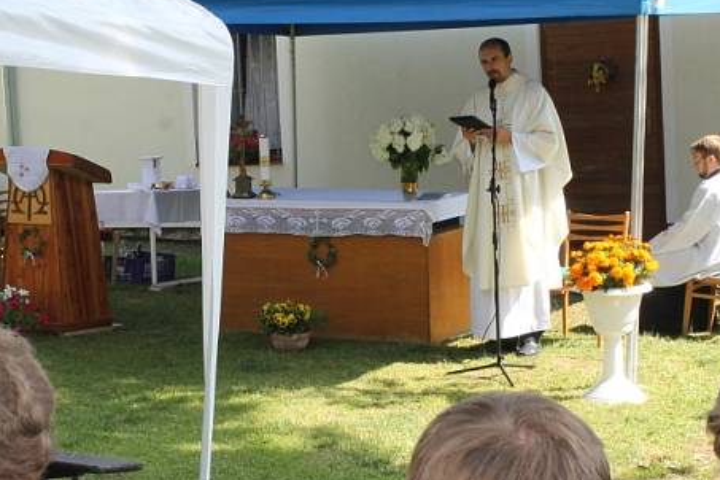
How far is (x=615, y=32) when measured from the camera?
46.4ft

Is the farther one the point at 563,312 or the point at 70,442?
the point at 563,312

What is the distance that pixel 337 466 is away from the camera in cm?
754

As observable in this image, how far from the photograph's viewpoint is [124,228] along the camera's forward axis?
13102mm

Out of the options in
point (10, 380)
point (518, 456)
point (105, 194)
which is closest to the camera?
point (518, 456)

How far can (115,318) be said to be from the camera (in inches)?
469

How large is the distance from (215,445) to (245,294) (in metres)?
3.31

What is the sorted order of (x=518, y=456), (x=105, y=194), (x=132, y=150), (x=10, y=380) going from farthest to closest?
1. (x=132, y=150)
2. (x=105, y=194)
3. (x=10, y=380)
4. (x=518, y=456)

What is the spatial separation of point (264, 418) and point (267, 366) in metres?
1.46

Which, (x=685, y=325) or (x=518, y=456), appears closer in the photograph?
(x=518, y=456)

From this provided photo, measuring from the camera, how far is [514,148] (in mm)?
10070

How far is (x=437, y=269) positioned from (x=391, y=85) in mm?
4980

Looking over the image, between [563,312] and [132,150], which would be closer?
[563,312]

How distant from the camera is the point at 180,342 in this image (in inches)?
428

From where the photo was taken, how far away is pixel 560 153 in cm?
1026

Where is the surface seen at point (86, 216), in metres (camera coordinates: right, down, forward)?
(-1.91, -0.16, 11.16)

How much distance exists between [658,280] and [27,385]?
28.7 ft

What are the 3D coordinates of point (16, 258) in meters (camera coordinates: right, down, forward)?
(-2.40, 0.13, 11.15)

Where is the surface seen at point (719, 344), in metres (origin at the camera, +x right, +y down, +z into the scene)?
(2.27, 0.66, 10.36)

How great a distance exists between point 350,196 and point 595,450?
9353mm

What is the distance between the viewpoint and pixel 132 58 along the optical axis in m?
5.32

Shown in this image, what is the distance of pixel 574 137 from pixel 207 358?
8.76 metres

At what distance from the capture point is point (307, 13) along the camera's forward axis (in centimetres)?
901
